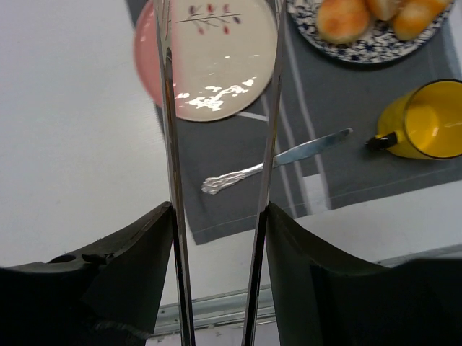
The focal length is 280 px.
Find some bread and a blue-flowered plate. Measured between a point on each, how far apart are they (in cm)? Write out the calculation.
Bread: at (342, 19), depth: about 35.0 cm
Blue-flowered plate: at (379, 46), depth: about 38.0 cm
Gap across the image: about 6.5 cm
Depth gap = 38.0 - 35.0 = 3.0 cm
Straight-line distance = sqrt(gap across the image^2 + depth gap^2) = sqrt(6.5^2 + 3.0^2) = 7.2 cm
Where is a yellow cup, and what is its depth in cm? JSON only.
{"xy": [419, 126], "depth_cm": 38.7}
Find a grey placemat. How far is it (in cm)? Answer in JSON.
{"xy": [329, 96], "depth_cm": 39.8}
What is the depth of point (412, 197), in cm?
40.0
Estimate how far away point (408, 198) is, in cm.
40.1
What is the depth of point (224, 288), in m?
0.441
